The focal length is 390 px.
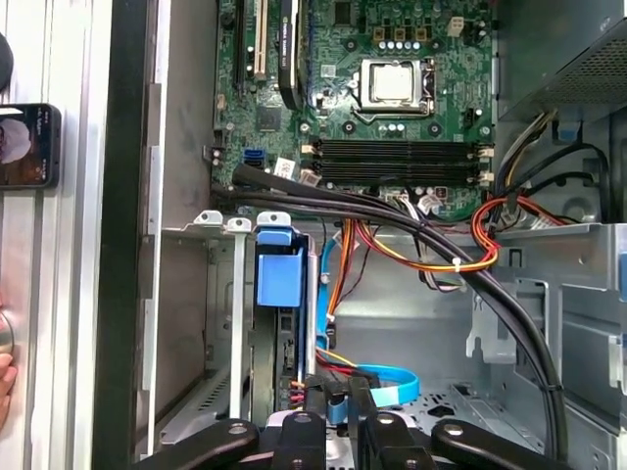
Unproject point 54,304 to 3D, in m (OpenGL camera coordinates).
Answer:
(-0.245, -0.061, -0.362)

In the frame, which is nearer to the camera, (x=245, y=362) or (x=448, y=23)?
(x=245, y=362)

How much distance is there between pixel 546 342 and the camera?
24.1 cm

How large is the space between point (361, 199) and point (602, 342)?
0.19m

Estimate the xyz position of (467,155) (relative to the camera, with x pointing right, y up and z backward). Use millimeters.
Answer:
(131, 72, -328)

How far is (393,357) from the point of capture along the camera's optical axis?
34.3 centimetres

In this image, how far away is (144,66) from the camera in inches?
7.37

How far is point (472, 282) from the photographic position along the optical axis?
10.02 inches

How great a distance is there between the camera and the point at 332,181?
1.098 feet

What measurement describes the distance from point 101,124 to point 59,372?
0.24m

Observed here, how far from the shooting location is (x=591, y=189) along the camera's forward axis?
1.111 ft

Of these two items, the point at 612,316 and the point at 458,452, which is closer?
the point at 458,452

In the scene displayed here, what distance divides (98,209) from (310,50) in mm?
244

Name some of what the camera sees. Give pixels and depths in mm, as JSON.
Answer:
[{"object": "phone", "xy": [28, 146], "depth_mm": 354}, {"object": "disk", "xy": [283, 279], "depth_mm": 197}]

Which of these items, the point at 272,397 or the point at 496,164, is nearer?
the point at 272,397

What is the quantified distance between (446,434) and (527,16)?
1.058 ft

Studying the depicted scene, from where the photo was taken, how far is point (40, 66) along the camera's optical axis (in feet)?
1.22

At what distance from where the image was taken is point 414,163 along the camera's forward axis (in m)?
0.33
